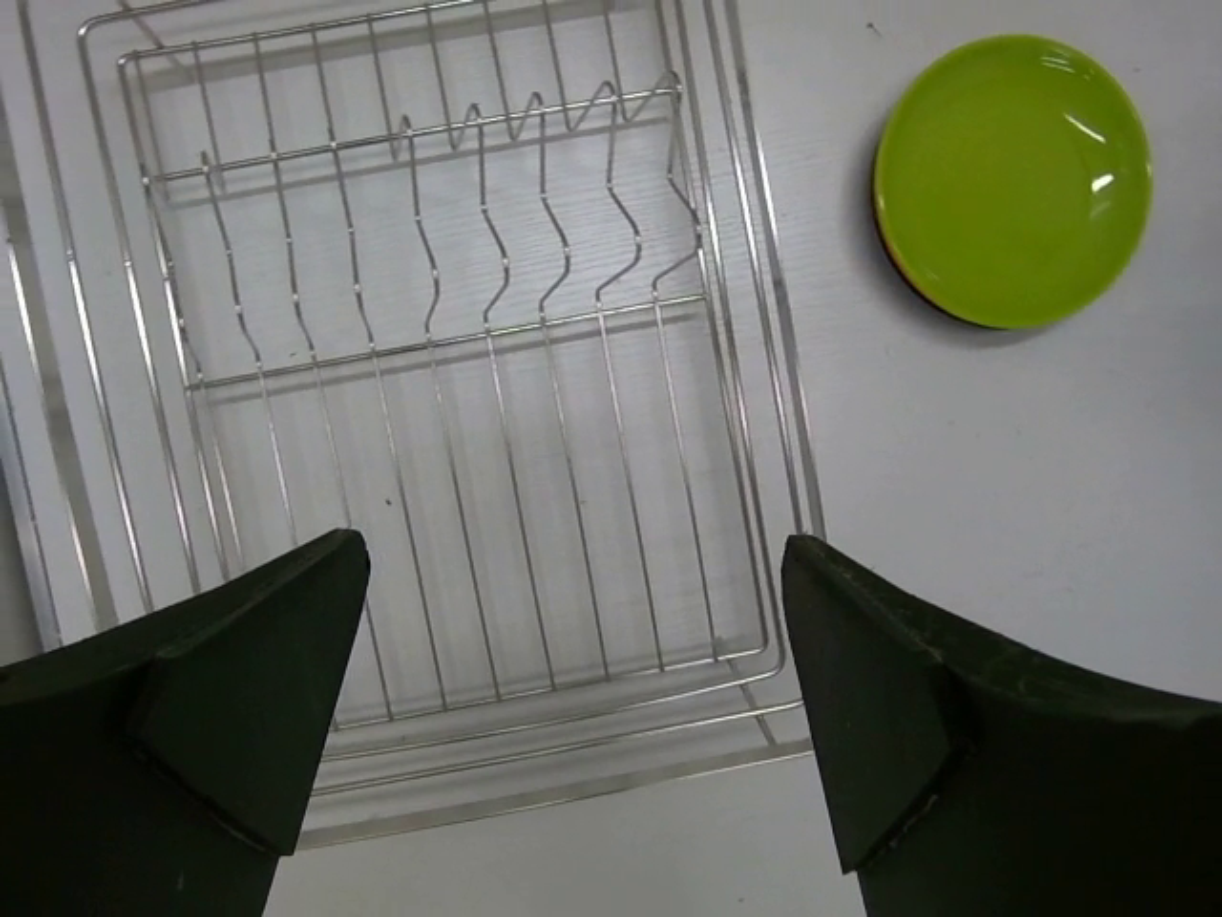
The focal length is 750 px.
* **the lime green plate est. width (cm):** 15.2
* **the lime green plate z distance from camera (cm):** 40.7
